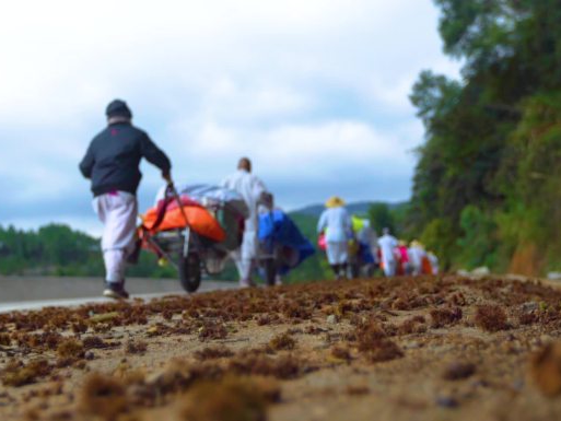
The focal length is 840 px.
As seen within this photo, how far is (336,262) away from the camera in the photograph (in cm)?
2031

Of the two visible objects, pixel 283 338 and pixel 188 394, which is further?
pixel 283 338

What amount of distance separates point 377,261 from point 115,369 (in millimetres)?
28238

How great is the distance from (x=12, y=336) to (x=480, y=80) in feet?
109

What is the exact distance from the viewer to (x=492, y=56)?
34.7m

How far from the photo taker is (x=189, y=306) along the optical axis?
5.93m

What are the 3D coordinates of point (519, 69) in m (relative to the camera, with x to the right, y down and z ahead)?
(9.35, -5.51, 32.89)

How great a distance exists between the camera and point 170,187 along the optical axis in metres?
10.7

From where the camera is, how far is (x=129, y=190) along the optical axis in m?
9.89

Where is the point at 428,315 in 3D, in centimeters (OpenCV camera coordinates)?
(80, 57, 453)

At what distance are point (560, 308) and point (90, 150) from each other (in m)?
6.93

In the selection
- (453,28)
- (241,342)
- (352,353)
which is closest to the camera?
(352,353)

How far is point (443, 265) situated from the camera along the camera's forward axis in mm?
48049

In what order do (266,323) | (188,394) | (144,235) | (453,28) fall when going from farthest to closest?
1. (453,28)
2. (144,235)
3. (266,323)
4. (188,394)

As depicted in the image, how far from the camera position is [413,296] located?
17.9ft

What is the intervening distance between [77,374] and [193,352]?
1.60ft

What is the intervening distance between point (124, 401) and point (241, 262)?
12.0 meters

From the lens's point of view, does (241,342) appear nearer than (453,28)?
Yes

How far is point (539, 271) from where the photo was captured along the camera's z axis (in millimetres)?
18960

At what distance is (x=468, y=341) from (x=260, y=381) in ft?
3.64

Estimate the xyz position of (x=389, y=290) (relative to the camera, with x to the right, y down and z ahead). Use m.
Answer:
(0.85, 0.62, 6.54)

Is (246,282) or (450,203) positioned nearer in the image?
(246,282)

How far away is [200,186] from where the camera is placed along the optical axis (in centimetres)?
1222
